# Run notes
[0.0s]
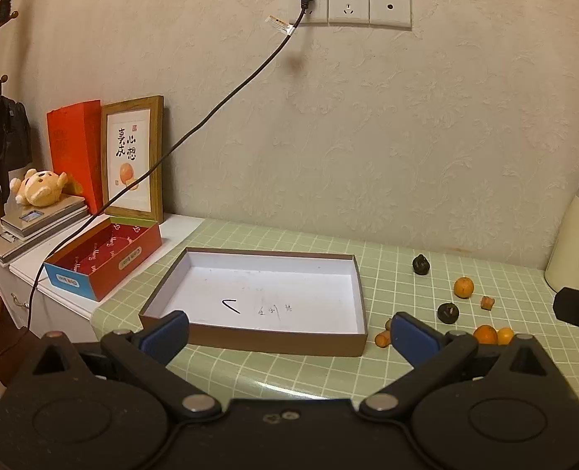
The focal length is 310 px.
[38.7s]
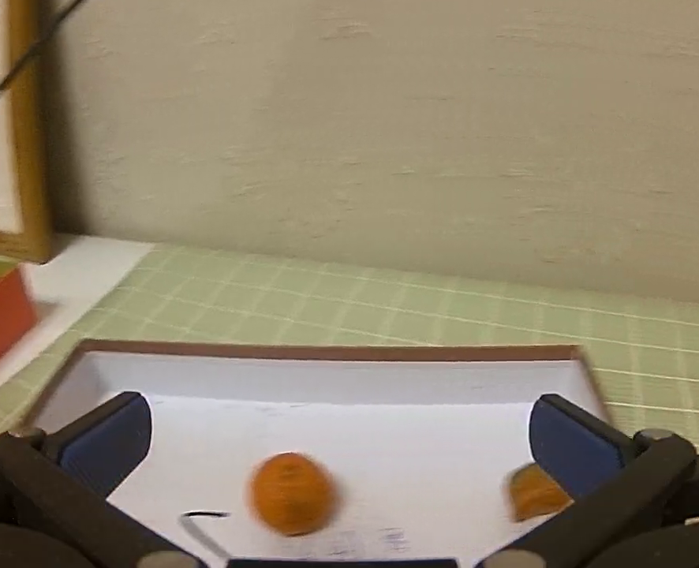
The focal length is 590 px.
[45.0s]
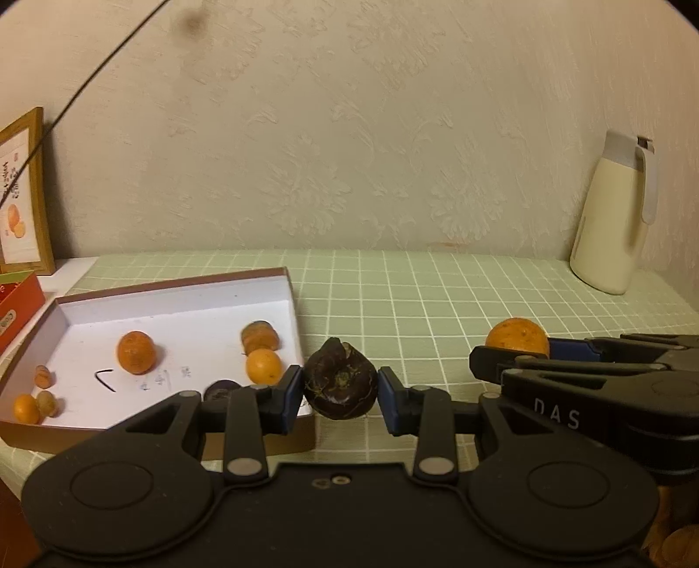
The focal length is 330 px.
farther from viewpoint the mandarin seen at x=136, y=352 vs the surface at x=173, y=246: The surface at x=173, y=246.
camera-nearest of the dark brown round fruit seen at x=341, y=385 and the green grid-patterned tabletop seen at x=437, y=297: The dark brown round fruit.
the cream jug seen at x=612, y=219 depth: 14.5 inches.
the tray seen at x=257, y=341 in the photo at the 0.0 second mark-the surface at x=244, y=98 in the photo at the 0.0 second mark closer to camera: The tray seen at x=257, y=341 in the photo at the 0.0 second mark.
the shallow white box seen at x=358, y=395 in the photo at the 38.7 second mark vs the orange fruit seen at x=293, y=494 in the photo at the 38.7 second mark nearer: The orange fruit.
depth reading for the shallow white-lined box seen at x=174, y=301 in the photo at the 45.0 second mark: 14.0 inches.
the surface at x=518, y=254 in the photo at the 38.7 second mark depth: 20.0 inches.
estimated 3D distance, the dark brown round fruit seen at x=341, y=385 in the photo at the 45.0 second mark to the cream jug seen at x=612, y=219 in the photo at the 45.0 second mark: 19.9 inches.
